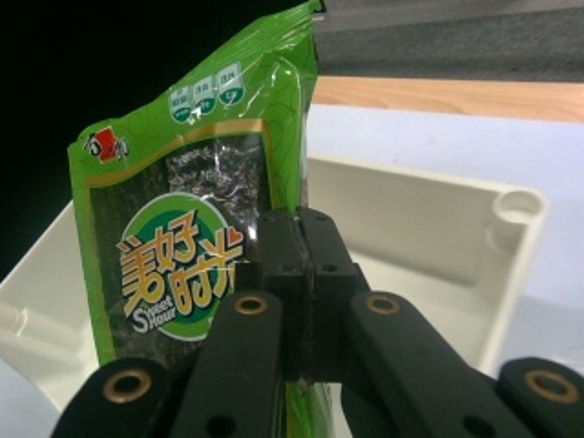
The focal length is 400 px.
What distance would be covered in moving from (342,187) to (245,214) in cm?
12.7

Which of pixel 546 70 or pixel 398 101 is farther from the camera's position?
pixel 546 70

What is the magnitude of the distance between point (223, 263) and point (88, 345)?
0.253 metres

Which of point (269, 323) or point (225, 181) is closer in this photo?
point (269, 323)

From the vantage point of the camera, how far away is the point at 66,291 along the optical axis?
0.299 metres

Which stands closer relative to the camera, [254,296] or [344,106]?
[254,296]

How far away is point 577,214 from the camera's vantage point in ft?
0.812

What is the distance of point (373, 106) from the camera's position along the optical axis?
38.3 centimetres

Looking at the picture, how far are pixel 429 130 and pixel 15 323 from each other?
0.341m

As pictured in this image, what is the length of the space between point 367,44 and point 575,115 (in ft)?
4.363

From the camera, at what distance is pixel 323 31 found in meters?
1.649

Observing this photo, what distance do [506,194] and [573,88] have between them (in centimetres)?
20.9

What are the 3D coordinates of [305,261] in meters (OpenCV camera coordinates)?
(0.003, 0.009, 0.085)

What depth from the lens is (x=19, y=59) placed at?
77.8 centimetres

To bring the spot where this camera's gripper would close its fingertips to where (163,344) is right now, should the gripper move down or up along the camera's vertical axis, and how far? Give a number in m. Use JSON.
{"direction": "down", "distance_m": 0.035}

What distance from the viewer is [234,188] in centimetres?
12.0

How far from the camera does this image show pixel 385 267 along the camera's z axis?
266mm

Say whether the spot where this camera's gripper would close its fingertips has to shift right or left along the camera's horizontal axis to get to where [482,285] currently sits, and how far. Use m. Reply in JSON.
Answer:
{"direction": "right", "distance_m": 0.106}

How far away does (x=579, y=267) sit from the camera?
0.757 feet

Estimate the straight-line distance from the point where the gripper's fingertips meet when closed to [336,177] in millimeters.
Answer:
126

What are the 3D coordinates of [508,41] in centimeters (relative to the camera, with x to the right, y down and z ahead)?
(65.6, -54.4, 126.3)

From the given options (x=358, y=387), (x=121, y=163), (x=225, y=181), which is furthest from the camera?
(x=121, y=163)

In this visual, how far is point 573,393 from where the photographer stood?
5.5cm

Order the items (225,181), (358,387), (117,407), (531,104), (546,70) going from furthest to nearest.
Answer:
(546,70) > (531,104) > (225,181) > (358,387) > (117,407)

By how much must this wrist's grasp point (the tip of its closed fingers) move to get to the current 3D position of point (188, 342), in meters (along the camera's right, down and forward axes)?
(-0.032, 0.033, 0.010)

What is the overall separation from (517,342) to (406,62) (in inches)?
52.05

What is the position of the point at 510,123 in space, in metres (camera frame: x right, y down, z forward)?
(0.157, -0.069, 0.300)
